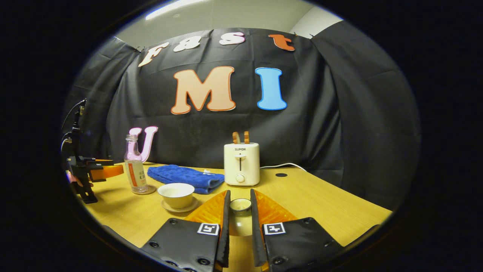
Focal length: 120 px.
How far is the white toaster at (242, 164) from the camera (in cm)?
42.7
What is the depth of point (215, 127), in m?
0.66
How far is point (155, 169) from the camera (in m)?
0.43
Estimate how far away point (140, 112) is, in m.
0.63
